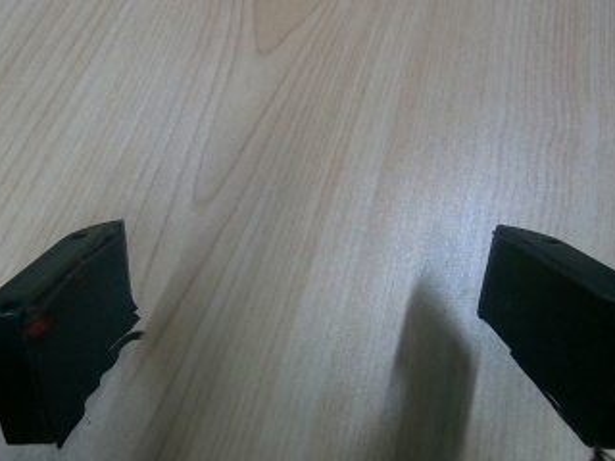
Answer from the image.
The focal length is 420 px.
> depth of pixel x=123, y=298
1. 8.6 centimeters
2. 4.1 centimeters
1.
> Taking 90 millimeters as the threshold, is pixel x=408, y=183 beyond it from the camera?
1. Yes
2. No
1.
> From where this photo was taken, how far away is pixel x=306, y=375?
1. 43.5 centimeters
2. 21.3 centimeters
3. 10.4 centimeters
3.
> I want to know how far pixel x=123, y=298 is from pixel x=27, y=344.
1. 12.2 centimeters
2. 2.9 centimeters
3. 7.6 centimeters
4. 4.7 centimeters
2.
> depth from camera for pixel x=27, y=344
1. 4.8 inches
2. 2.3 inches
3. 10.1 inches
2.
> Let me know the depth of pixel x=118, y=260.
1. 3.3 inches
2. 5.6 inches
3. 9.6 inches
1.
